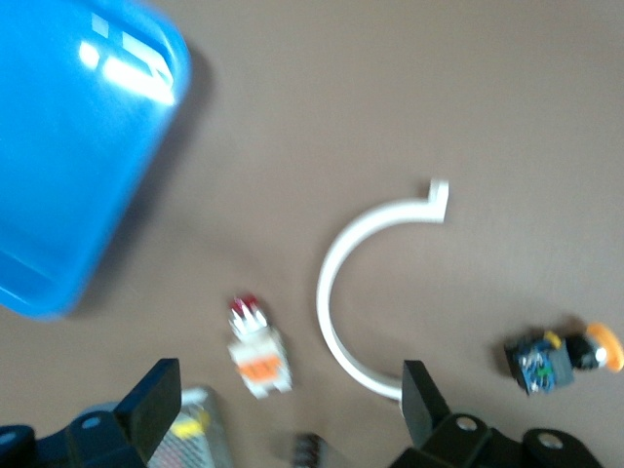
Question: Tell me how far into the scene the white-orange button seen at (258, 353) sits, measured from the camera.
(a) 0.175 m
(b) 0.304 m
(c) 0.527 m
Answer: (b)

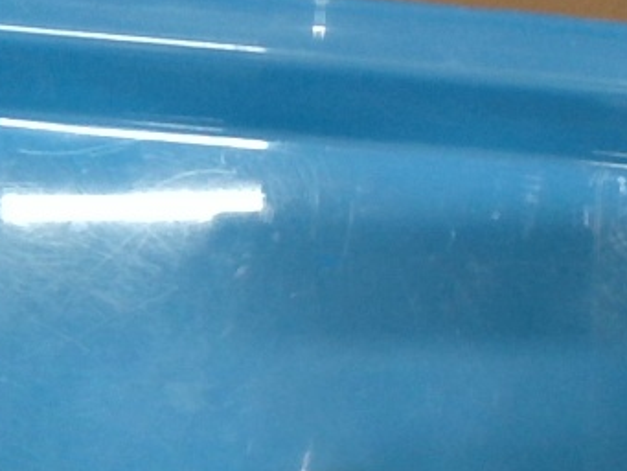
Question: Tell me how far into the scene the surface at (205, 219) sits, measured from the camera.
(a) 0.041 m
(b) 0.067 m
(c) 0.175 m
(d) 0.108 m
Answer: (c)

